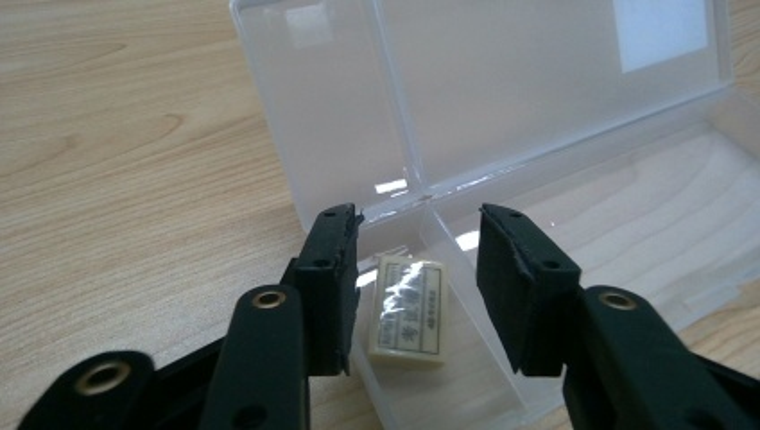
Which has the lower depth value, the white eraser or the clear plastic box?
the white eraser
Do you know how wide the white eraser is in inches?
0.9 inches
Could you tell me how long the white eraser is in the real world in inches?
1.3 inches
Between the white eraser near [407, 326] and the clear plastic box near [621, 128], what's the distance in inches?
5.1 inches
